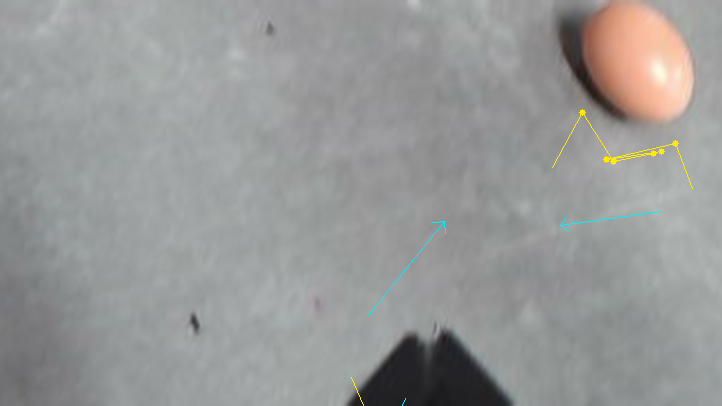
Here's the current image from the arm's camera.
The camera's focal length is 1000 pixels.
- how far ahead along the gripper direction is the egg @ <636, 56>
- The forward offset of the egg @ <636, 56> from the gripper's fingertips along the gripper's axis is 12.9 inches.
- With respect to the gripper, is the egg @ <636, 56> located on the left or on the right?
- Compared with the jaws, the egg @ <636, 56> is off to the right.
